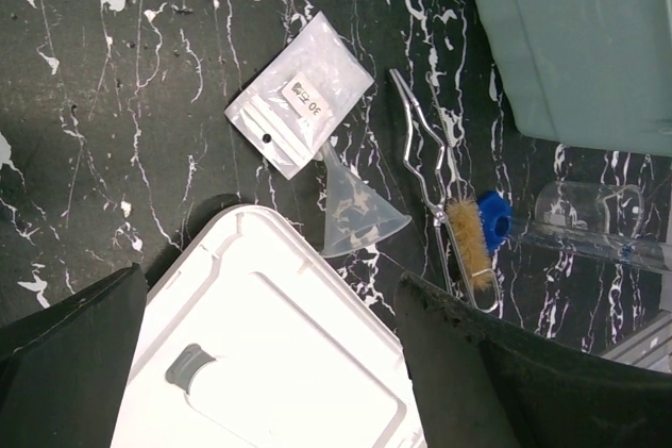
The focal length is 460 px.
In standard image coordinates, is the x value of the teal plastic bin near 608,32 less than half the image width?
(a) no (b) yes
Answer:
(a) no
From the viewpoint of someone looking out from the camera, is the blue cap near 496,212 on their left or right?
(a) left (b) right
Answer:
(b) right
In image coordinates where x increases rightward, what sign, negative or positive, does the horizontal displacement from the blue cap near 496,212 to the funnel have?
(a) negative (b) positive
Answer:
(a) negative
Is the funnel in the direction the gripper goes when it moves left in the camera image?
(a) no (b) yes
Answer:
(a) no
